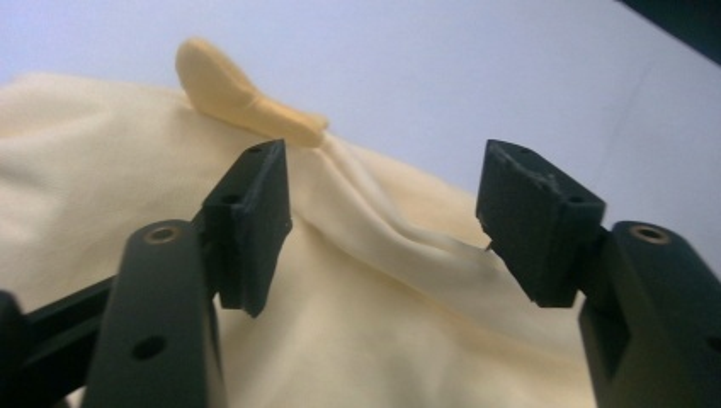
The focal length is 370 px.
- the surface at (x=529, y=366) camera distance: 5.8 inches.
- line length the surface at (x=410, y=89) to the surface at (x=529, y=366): 6.0 inches.
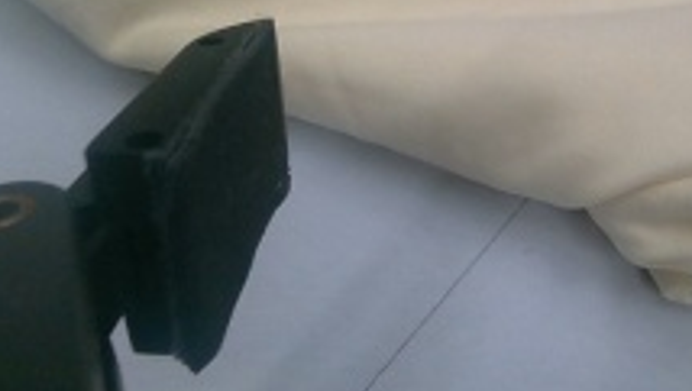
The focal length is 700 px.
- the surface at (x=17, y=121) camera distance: 7.1 inches.
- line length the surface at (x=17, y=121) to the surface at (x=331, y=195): 3.0 inches.
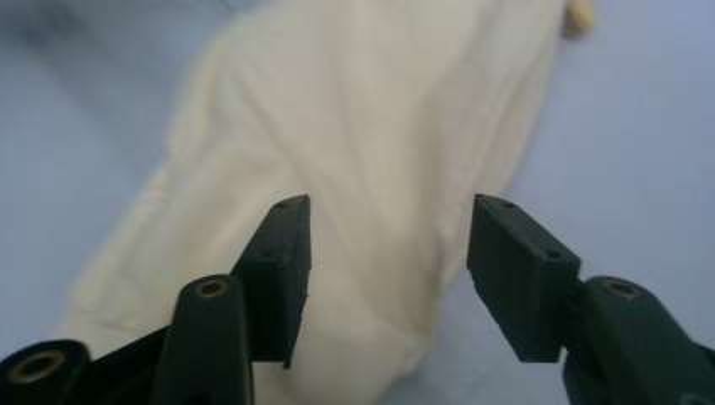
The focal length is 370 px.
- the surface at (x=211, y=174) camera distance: 6.5 inches.
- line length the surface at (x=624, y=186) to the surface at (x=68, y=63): 12.3 inches.
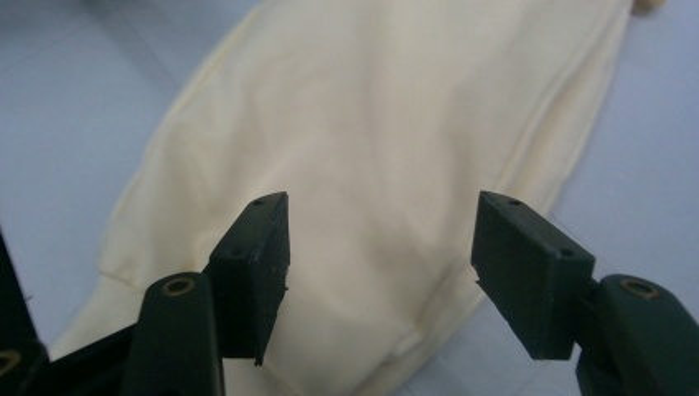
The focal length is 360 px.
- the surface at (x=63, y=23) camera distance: 9.1 inches.
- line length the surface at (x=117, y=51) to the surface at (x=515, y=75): 9.0 inches.
